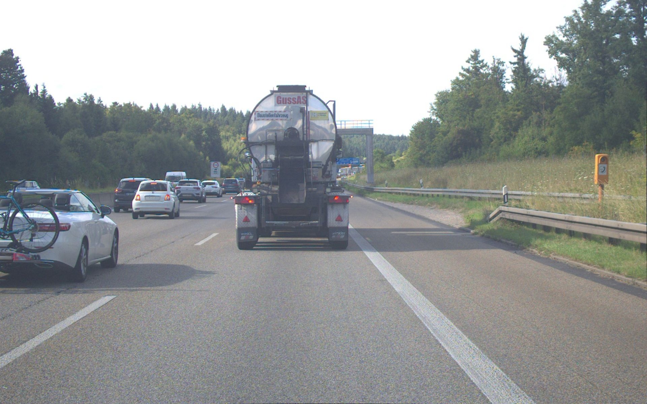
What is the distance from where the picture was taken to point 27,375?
8.89m

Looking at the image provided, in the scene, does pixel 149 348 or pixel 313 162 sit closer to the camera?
pixel 149 348

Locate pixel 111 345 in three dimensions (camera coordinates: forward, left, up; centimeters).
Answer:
(1069, 194, -136)

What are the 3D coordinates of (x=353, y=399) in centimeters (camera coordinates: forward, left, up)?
(792, -22, -138)

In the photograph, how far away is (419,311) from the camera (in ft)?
43.7

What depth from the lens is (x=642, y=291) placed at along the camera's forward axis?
1602 cm

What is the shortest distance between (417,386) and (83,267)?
8.92 metres

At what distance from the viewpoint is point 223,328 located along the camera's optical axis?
11.7 metres

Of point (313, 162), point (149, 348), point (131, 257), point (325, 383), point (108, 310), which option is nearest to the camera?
point (325, 383)

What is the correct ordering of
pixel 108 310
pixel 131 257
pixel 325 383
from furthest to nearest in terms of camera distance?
1. pixel 131 257
2. pixel 108 310
3. pixel 325 383

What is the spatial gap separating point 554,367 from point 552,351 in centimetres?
84

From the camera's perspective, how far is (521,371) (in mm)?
9163

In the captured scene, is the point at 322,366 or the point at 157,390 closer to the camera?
the point at 157,390

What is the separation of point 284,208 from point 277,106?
2246 millimetres

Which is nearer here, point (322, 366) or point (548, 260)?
point (322, 366)

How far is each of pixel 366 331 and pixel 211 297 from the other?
389 centimetres

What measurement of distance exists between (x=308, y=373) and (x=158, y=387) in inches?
48.2

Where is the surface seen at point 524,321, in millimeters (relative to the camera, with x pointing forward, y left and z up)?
(12469, -2190, -1327)

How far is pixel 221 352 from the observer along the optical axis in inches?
402

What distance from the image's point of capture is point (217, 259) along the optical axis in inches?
858

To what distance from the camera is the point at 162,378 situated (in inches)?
347

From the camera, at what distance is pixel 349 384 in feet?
28.2

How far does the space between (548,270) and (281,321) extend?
7.79m
